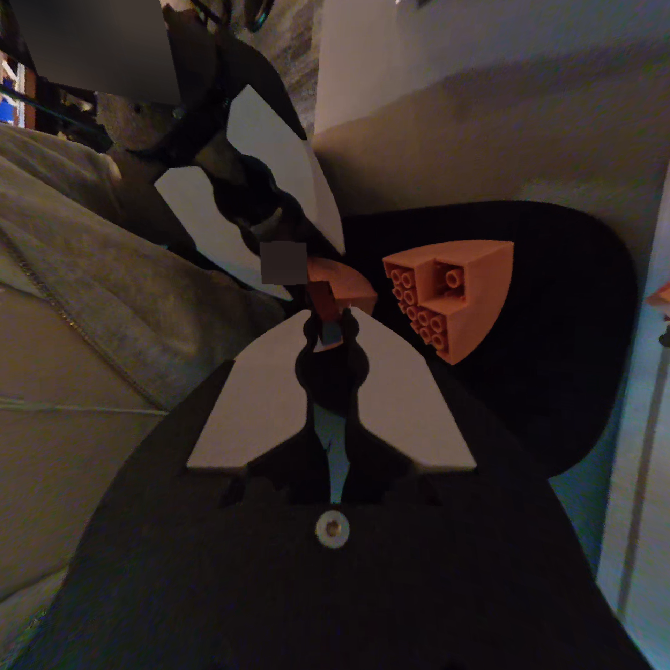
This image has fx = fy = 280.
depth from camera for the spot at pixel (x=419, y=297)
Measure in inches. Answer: The distance from the camera to the spot at pixel (x=419, y=297) is 5 in.
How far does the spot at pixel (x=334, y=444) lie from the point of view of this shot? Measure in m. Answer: Looking through the camera, the spot at pixel (x=334, y=444) is about 0.20 m away.
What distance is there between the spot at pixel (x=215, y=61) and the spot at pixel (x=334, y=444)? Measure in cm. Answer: The segment joining the spot at pixel (x=215, y=61) and the spot at pixel (x=334, y=444) has a length of 23 cm.
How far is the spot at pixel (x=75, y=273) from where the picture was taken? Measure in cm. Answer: The z-distance from the camera to the spot at pixel (x=75, y=273) is 20 cm.
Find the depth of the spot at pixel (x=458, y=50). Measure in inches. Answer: The distance from the camera to the spot at pixel (x=458, y=50) is 6 in.
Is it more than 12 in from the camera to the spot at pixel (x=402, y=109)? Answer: no
